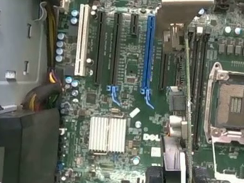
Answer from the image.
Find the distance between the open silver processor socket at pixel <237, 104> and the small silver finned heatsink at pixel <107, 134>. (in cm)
16.7

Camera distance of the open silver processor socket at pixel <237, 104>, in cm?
33.6

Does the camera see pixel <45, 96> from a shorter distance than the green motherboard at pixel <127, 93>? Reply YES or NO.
YES

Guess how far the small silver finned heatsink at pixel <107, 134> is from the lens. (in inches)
13.9

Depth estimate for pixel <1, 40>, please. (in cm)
25.5

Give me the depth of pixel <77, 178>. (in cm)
36.1

